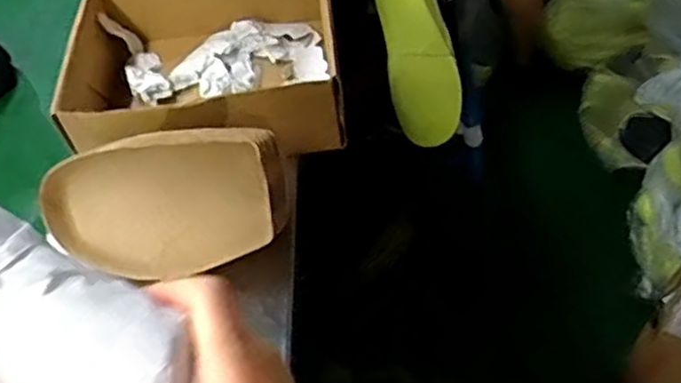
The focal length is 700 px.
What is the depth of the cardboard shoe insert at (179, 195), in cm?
59.5
